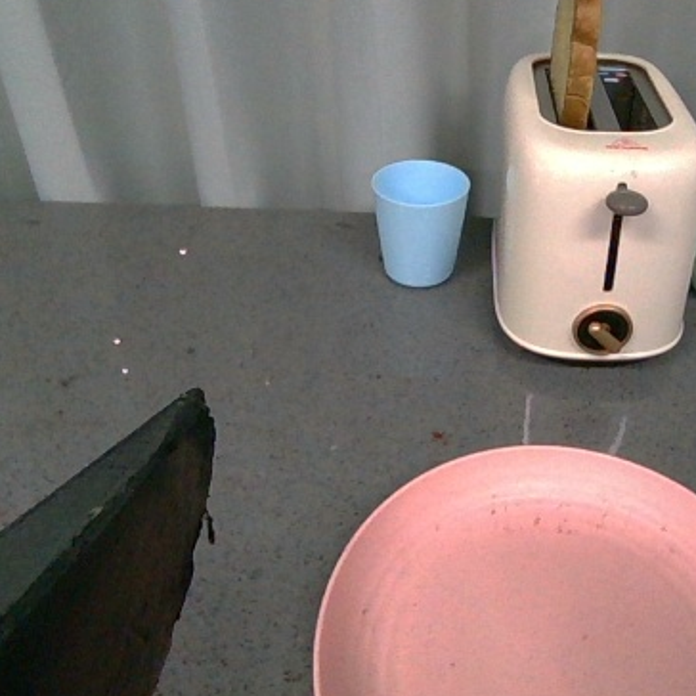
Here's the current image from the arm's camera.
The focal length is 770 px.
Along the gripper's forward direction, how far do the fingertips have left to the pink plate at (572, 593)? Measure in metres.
I'd say 0.178m.
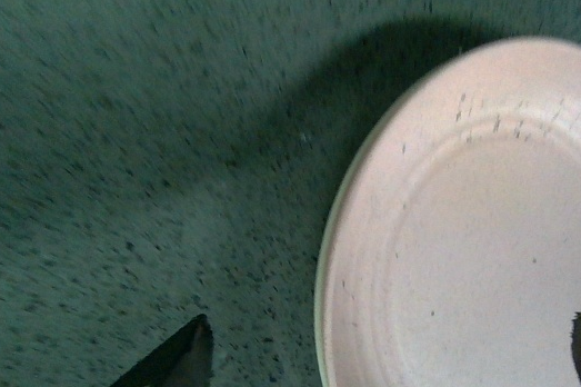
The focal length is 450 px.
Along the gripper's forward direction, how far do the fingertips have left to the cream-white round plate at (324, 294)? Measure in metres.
I'd say 0.046m.
